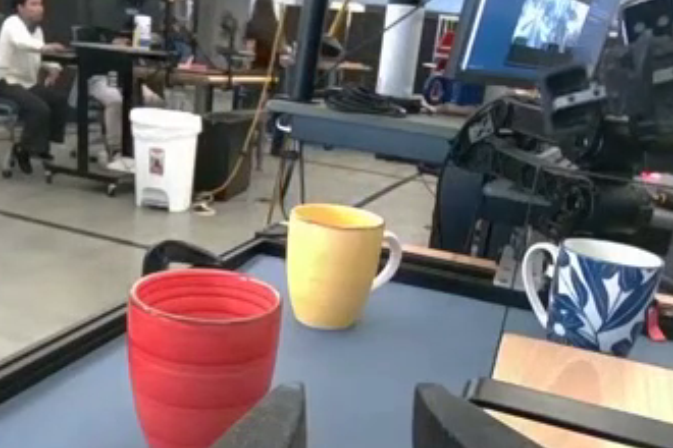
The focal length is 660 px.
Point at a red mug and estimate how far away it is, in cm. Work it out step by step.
Position in the image: (206, 337)
Endpoints: (131, 369), (274, 369)
Apparent size = 274 − 131 = 143 px
Physical size ≈ 8.2 cm
Depth = focal length × physical size ÷ apparent size = 660 × 8.2 ÷ 143 = 37.8 cm
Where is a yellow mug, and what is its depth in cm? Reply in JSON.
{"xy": [333, 231], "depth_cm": 57.6}
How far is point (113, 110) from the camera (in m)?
4.13
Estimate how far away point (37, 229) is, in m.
3.20
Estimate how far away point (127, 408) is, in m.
0.46
